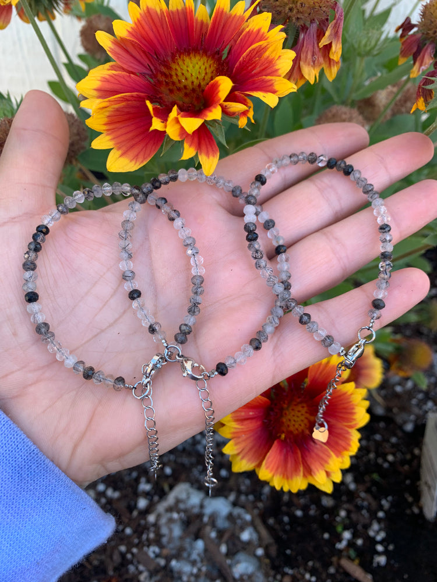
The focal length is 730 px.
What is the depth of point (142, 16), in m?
0.282
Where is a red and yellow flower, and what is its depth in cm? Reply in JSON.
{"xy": [293, 426], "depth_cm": 32.9}
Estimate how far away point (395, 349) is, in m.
0.432
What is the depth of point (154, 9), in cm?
28.3
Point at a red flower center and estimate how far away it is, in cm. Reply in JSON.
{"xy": [186, 78], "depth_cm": 29.3}
